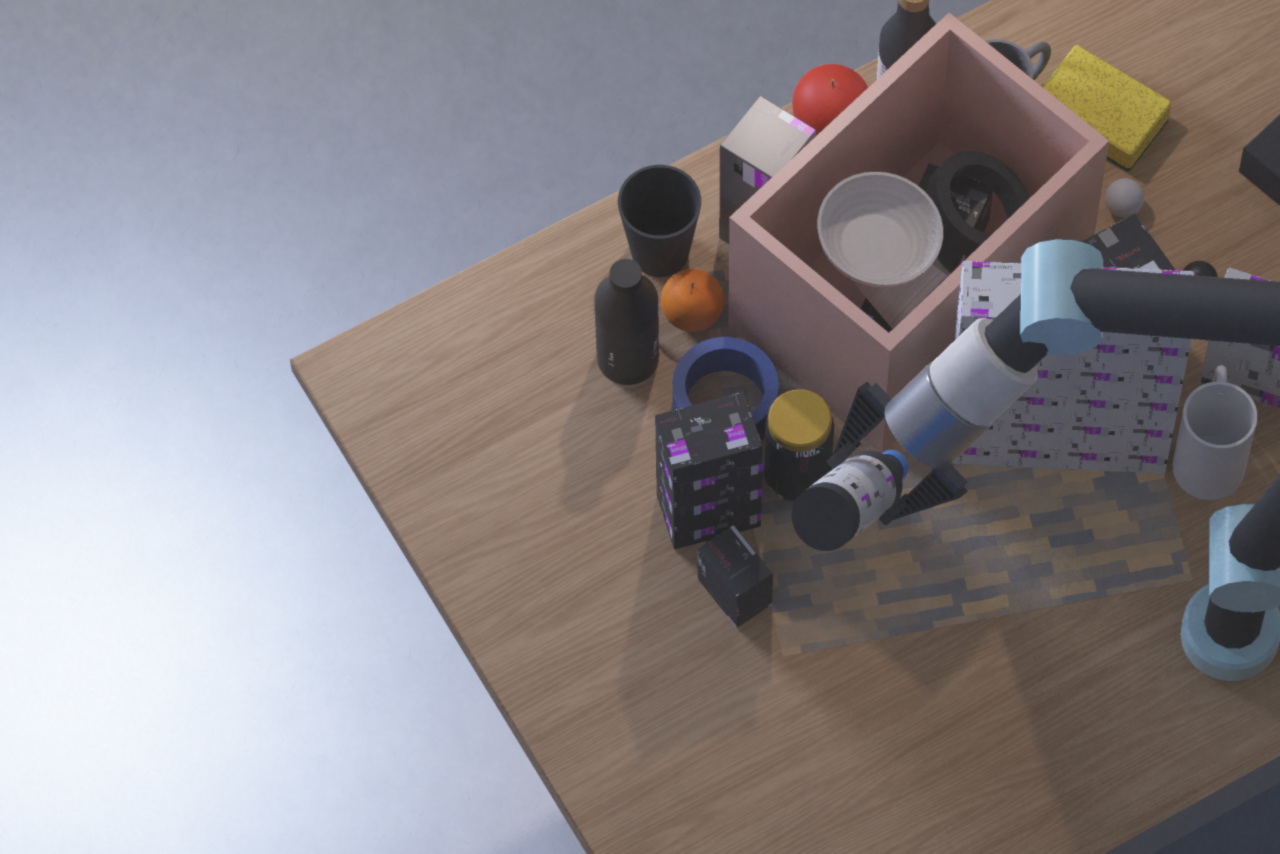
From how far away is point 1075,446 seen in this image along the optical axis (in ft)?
15.264

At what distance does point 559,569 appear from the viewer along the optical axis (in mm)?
4660

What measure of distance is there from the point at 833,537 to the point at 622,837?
0.413m

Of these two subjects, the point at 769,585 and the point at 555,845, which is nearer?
the point at 769,585

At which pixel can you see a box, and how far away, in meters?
(735, 576), 4.577 meters

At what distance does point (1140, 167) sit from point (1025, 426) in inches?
14.11

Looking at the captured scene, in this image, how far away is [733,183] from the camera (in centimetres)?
469.0

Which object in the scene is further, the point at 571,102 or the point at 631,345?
the point at 571,102

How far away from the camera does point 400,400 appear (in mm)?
4739

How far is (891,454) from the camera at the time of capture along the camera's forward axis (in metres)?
4.436

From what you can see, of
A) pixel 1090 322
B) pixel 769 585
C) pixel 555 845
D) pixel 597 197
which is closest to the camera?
pixel 1090 322

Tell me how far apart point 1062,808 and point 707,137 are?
5.191 ft

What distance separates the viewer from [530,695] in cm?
460.5

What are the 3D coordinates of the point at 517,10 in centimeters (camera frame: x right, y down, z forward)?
(-14.8, -50.4, 601.8)

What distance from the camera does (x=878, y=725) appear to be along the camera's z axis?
458.8 cm

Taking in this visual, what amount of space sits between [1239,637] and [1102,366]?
286 mm

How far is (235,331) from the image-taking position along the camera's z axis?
583.3 centimetres

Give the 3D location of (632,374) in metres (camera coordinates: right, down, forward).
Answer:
(-0.007, -0.050, 4.723)
